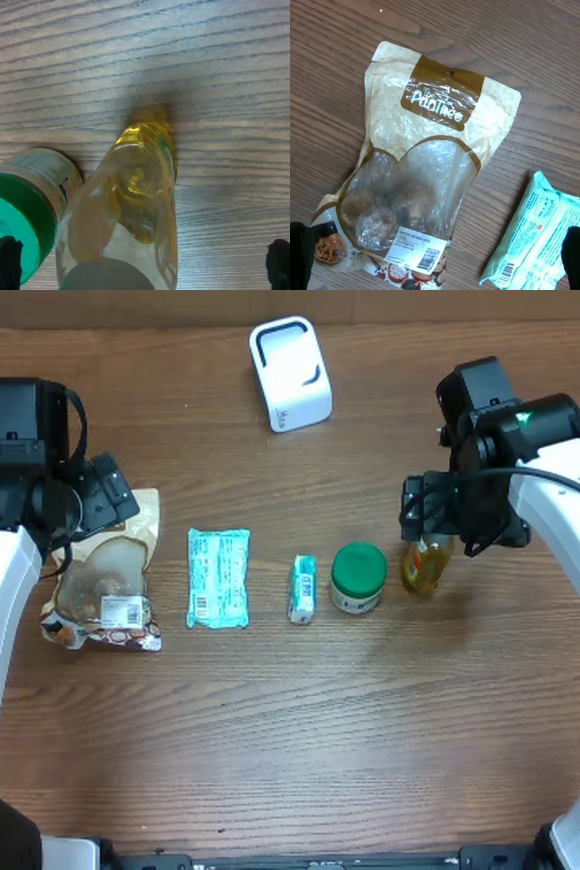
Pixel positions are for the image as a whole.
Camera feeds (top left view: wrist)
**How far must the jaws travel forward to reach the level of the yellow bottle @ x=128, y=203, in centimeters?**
That'd be 1.2 cm.

